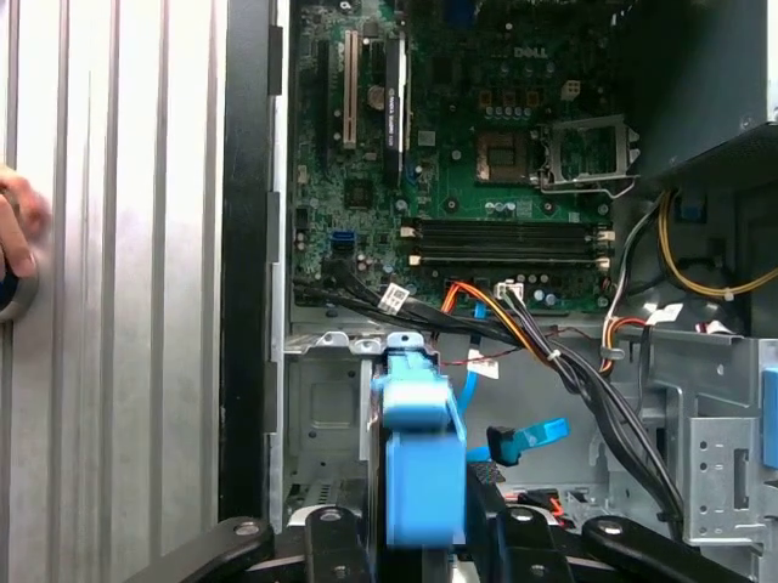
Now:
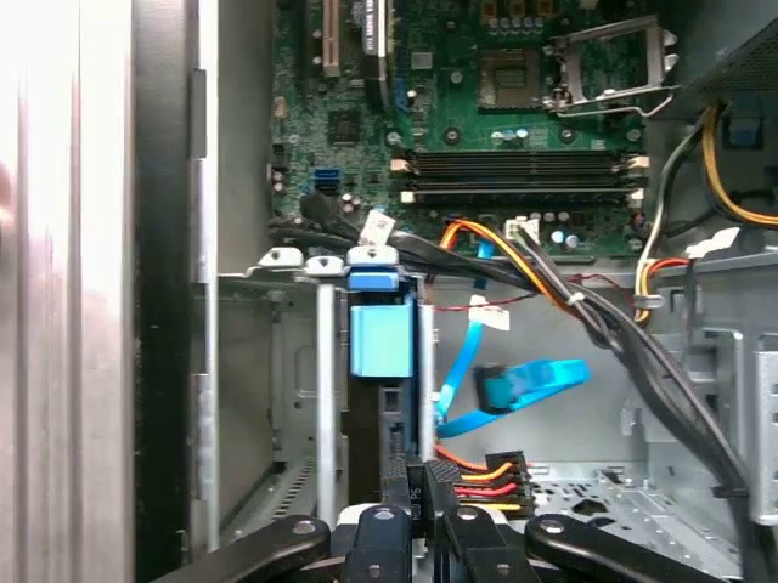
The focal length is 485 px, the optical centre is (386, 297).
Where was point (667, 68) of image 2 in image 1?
[631, 160]
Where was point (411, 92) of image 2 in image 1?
[418, 168]
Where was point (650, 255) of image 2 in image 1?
[614, 313]
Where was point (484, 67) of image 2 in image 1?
[480, 147]
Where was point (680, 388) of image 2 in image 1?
[636, 433]
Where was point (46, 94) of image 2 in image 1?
[84, 149]
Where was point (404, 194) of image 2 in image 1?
[412, 258]
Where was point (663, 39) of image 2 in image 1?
[628, 136]
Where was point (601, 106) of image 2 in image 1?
[577, 186]
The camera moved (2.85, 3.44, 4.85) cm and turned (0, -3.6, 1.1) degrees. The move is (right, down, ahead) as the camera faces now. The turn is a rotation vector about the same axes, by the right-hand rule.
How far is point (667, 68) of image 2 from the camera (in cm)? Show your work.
In image 1: (631, 160)
Lens distortion: small
Without the rotation = (631, 160) rotated by (0, 3.6, -1.1) degrees = (668, 150)
Shift in y = 150 - 68 = 82 px
Pixels from centre = 150 - 297 = -147 px
Depth = (focal length · move down - pixels from centre · move ahead) / shift = (485 · 3.44 - (-147) · 4.85) / 82 = (1668.4 - (-712.95)) / 82 = 2381.35 / 82 = 29.0 cm
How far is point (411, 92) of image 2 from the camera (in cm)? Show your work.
In image 1: (418, 168)
Lens distortion: small
Without the rotation = (418, 168) rotated by (0, 3.6, -1.1) degrees = (446, 166)
Shift in y = 166 - 92 = 74 px
Pixels from centre = 166 - 297 = -131 px
Depth = (focal length · move down - pixels from centre · move ahead) / shift = (485 · 3.44 - (-131) · 4.85) / 74 = (1668.4 - (-635.35)) / 74 = 2303.75 / 74 = 31.1 cm
